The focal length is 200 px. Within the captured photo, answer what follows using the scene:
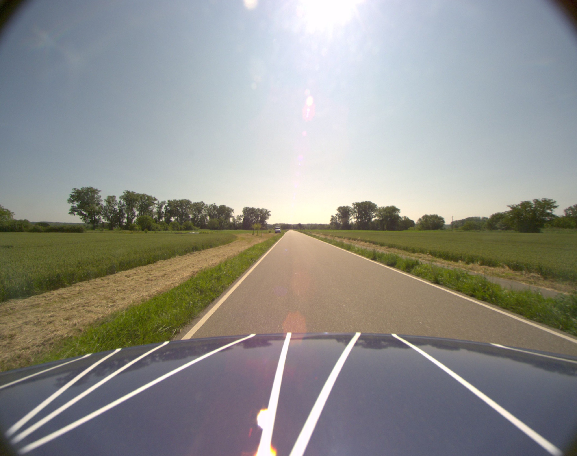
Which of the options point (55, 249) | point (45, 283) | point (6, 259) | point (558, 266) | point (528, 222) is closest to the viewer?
point (45, 283)

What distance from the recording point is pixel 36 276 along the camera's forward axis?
24.2ft

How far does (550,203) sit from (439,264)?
106671 mm

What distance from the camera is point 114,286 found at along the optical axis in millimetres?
7803

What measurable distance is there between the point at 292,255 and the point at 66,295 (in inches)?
371

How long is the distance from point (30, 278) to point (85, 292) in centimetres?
170

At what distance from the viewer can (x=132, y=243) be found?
2021 cm

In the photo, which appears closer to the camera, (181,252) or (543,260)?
(543,260)

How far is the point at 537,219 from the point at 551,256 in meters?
98.1

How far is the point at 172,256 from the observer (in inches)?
559

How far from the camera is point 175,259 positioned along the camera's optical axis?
1401 centimetres

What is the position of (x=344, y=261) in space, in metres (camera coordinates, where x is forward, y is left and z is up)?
(10.44, -2.88, -1.71)

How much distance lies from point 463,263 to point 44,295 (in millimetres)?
18214

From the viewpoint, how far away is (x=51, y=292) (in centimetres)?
687

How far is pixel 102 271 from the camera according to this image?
878 cm

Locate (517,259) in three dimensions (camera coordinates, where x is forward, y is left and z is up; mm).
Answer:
(10005, -11326, -1564)

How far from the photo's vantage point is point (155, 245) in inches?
698

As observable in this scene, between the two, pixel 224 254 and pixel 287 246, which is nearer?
pixel 224 254

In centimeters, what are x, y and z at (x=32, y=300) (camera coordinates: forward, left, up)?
(630, 791, -224)

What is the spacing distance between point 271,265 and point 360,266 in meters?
4.01

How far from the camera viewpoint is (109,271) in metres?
9.19

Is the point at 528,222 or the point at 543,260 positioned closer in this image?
the point at 543,260

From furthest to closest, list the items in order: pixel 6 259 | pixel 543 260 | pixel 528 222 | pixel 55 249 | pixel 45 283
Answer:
pixel 528 222, pixel 55 249, pixel 6 259, pixel 543 260, pixel 45 283
